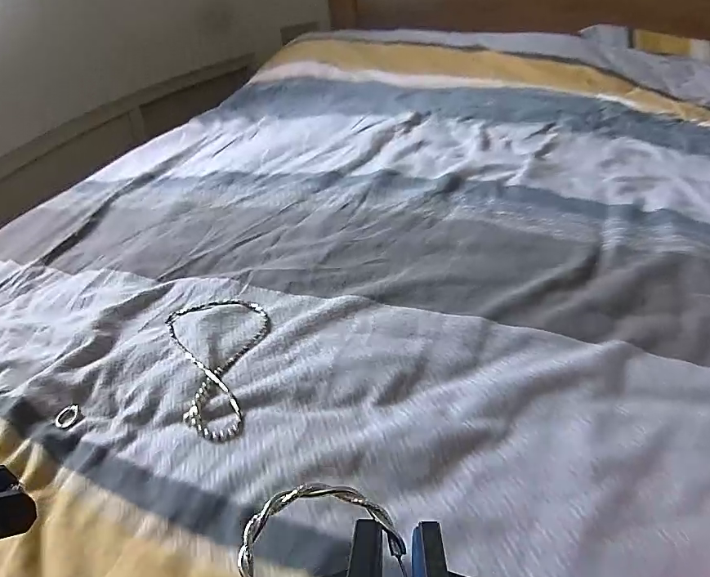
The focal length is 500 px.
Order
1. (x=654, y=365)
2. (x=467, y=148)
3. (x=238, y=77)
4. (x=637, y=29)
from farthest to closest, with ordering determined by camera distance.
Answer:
1. (x=238, y=77)
2. (x=637, y=29)
3. (x=467, y=148)
4. (x=654, y=365)

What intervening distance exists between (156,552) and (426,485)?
0.457ft

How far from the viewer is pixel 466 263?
15.56 inches

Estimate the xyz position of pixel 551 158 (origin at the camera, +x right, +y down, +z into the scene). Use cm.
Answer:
(25.3, -18.3, 62.3)

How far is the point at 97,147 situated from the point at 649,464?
175.0 centimetres

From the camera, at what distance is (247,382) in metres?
0.306

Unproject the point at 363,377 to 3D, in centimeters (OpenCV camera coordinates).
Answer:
(0.5, 5.2, 29.5)

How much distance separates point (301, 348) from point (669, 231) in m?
0.364

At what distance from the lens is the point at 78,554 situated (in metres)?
0.211

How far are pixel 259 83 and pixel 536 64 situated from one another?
733mm

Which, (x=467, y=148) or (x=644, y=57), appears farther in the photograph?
(x=644, y=57)

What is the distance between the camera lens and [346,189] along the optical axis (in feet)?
1.848

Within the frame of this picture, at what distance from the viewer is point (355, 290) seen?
1.241ft

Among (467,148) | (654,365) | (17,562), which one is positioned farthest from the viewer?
(467,148)

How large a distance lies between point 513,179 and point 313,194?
226 mm

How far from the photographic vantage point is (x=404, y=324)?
0.335 m

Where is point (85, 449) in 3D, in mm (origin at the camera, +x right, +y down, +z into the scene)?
(-176, 93, 280)

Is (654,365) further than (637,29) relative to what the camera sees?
No

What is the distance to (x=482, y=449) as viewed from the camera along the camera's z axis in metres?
0.240

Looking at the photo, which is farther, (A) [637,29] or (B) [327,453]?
(A) [637,29]

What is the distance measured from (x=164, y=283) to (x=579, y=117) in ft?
2.470

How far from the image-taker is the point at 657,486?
200mm

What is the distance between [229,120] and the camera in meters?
1.059
